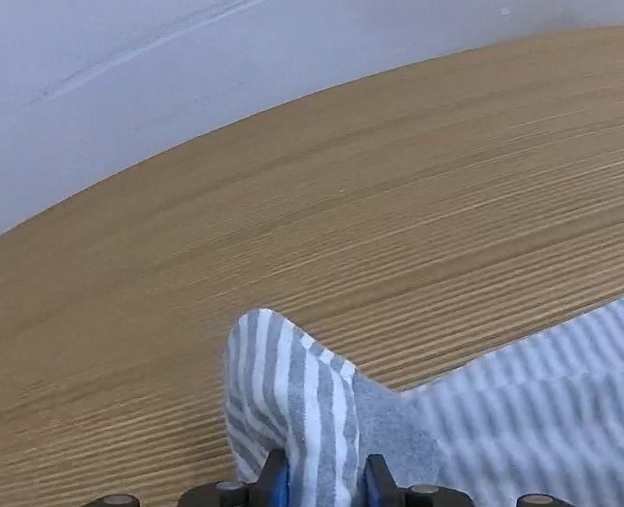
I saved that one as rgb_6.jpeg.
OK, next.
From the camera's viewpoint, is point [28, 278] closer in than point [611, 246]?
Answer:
no
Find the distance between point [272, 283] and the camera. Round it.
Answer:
36 centimeters
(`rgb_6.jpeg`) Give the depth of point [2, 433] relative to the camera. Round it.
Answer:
35 centimeters
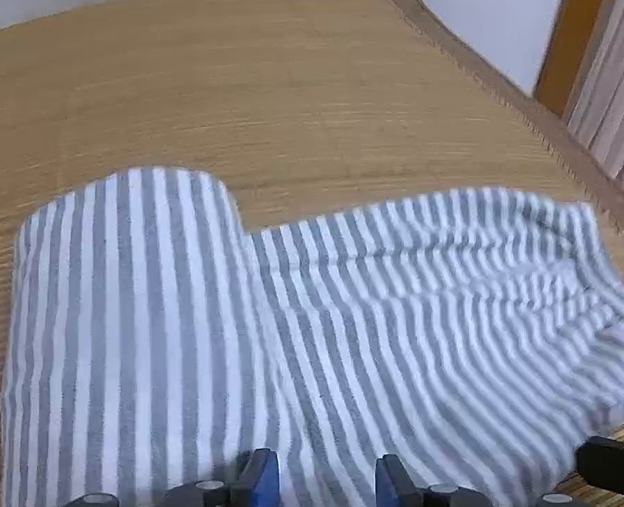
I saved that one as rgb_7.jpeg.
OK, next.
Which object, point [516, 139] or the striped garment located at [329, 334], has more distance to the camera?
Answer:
point [516, 139]
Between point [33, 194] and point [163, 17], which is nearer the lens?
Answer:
point [33, 194]
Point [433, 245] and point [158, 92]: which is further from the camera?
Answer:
point [158, 92]
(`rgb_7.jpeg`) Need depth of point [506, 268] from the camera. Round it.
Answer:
28 centimeters
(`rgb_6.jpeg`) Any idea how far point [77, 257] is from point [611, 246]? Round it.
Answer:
49 centimeters
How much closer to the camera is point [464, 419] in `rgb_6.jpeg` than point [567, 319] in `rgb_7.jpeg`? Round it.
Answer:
4 centimeters
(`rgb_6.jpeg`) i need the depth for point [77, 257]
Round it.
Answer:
51 centimeters
